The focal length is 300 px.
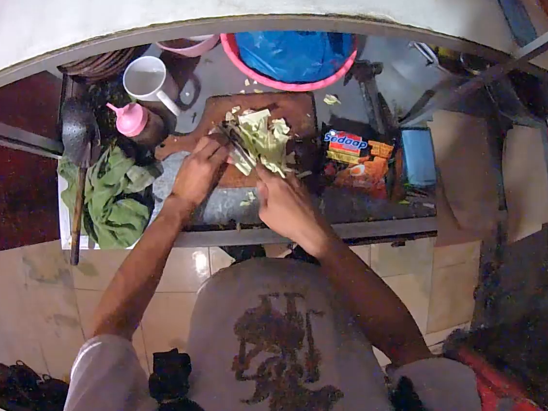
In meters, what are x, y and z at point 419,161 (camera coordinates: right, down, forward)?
(0.303, -0.089, 0.561)

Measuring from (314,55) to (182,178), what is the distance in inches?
12.00

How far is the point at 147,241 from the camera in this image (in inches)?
16.73

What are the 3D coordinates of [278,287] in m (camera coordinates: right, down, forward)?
(0.009, 0.132, 0.470)

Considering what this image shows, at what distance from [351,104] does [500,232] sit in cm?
52.1

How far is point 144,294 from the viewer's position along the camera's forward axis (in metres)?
0.40

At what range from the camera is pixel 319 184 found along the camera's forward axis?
543 mm

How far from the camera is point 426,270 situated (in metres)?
1.49

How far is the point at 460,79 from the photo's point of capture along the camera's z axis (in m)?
0.55

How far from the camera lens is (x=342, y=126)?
21.59 inches

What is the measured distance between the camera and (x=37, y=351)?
127.7 centimetres

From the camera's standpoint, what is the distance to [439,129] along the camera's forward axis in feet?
1.84

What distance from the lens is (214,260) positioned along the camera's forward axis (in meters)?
1.32

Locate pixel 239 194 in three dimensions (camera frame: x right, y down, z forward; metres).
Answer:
(-0.062, -0.020, 0.538)

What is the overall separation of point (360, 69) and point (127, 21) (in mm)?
492

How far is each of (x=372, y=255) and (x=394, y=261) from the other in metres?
0.15
